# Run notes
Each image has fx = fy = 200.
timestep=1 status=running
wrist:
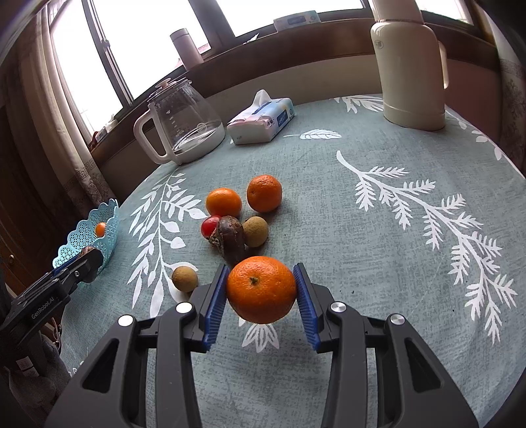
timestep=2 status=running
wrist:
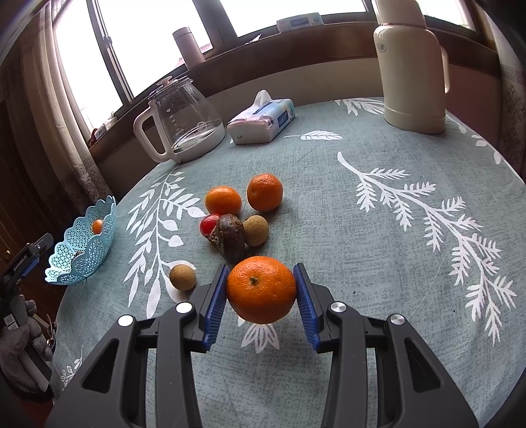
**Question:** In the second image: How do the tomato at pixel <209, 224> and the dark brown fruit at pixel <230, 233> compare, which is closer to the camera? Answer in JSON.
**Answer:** {"value": "dark brown fruit"}

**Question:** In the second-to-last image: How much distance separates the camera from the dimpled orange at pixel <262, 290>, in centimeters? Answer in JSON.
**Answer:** {"value_cm": 9.6}

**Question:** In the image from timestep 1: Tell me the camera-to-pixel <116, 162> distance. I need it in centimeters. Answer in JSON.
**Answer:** {"value_cm": 78.0}

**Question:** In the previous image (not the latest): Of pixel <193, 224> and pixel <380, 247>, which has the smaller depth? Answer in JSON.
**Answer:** {"value": "pixel <380, 247>"}

